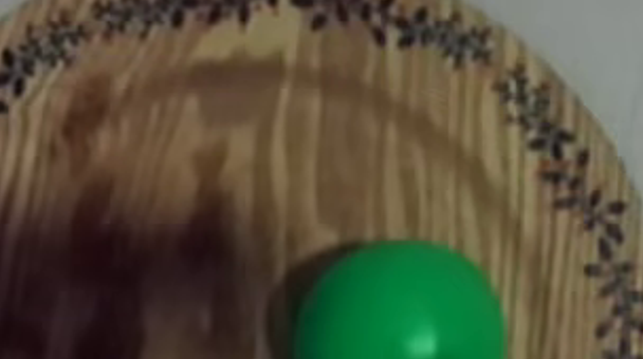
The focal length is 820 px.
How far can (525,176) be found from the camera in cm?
33.3

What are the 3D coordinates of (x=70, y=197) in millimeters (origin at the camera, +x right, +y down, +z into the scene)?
(-100, 6, 316)

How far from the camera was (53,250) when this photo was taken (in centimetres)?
31.1

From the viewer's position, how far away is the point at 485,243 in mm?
326

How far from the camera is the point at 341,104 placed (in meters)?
0.335

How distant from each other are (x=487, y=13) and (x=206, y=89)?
0.420 ft

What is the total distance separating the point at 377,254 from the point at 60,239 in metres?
0.126

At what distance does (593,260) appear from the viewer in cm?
32.6

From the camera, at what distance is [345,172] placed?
1.080 feet

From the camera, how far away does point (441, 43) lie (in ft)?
1.125

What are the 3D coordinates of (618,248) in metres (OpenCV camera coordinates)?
(0.124, 0.028, 0.328)

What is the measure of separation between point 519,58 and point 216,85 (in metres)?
0.129

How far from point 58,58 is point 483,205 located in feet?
0.609

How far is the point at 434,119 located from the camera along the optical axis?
0.336 metres
